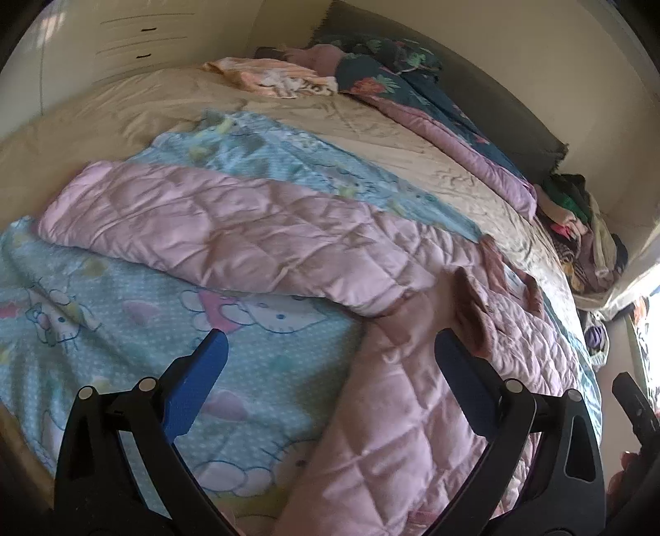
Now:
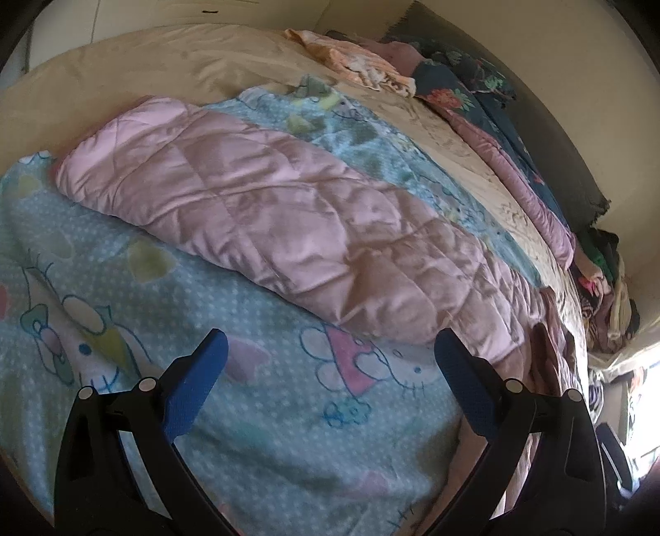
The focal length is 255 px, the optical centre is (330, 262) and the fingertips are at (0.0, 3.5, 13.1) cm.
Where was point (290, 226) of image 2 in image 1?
[163, 227]
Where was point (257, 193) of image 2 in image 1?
[147, 213]
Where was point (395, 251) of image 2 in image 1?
[245, 227]
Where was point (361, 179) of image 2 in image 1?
[236, 183]
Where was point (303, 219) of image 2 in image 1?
[173, 221]
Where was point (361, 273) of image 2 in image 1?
[214, 247]
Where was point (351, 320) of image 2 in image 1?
[209, 280]
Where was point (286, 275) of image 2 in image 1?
[162, 257]
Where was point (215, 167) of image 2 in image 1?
[125, 202]
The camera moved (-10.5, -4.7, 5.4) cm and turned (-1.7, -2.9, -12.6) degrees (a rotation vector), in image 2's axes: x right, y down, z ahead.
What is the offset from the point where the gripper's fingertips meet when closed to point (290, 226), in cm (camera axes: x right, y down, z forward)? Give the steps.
Same point in image 1: (163, 227)
Lens distortion: too large to triangulate
Estimated depth ≈ 14.4 cm
Right of the camera = (x − centre x) × depth ÷ focal length = (290 − 330) × 14.4 ÷ 255 = -2.3 cm
Down from the camera = (y − centre y) × depth ÷ focal length = (226 − 262) × 14.4 ÷ 255 = -2.0 cm
Offset = (right, down, depth) − fingertips = (-2.3, -2.0, 14.4) − (0.0, 3.5, 13.1) = (-2.3, -5.5, 1.3) cm
Between the fingers? no
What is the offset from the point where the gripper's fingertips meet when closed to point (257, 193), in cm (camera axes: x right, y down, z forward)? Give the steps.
Same point in image 1: (147, 213)
Lens distortion: too large to triangulate
Estimated depth ≈ 14.6 cm
Right of the camera ≈ -4.4 cm
Down from the camera ≈ -4.2 cm
Offset = (right, down, depth) − fingertips = (-4.4, -4.2, 14.6) − (0.0, 3.5, 13.1) = (-4.4, -7.7, 1.5) cm
Between the fingers? no
